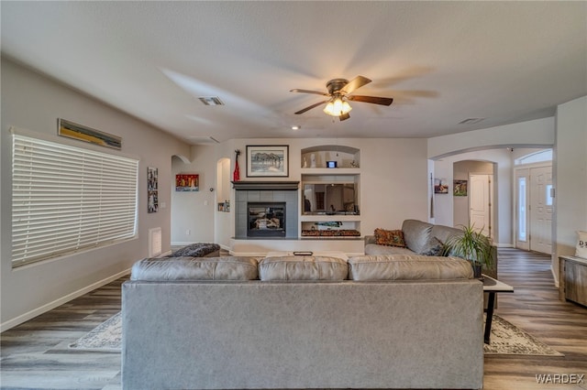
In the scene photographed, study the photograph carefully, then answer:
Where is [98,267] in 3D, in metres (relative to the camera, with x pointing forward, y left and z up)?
(3.60, 2.81, -1.05)

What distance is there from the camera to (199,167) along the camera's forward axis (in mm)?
6656

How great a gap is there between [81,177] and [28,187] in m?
0.69

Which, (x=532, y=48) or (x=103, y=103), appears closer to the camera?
(x=532, y=48)

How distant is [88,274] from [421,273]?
4098 mm

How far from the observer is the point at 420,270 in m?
1.66

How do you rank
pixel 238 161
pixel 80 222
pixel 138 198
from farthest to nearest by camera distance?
pixel 238 161, pixel 138 198, pixel 80 222

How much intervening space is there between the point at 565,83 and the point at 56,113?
5938 millimetres

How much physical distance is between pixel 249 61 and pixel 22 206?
279 cm

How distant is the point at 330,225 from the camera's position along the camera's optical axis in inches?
233

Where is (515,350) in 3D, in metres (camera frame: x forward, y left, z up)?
(2.16, -1.91, -1.34)

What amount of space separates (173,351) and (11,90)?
3021 millimetres

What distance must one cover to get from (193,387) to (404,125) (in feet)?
15.6

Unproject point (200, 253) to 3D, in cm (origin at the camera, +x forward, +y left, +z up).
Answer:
(338, 126, -79)

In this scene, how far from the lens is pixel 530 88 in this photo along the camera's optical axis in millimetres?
3000

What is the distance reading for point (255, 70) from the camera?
2535 mm

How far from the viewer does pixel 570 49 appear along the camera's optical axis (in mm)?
2203

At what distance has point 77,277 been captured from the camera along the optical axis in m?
3.25

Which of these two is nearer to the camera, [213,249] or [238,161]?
[213,249]

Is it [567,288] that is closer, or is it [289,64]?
[289,64]

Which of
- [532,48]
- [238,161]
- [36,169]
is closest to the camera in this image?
[532,48]

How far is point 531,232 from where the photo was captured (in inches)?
238

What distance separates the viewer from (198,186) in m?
6.66
